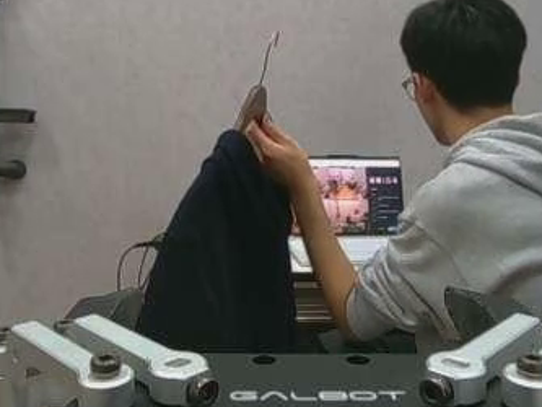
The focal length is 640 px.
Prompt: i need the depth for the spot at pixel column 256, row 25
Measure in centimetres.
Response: 190.4 centimetres

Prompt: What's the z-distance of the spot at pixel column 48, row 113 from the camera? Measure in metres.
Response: 1.894 metres

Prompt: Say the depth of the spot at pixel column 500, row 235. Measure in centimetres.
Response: 84.8 centimetres

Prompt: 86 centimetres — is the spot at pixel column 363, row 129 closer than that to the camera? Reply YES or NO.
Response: NO

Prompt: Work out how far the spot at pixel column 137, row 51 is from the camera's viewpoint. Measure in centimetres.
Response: 189.1 centimetres

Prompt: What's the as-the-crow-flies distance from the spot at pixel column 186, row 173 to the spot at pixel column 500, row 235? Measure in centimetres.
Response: 123.0 centimetres

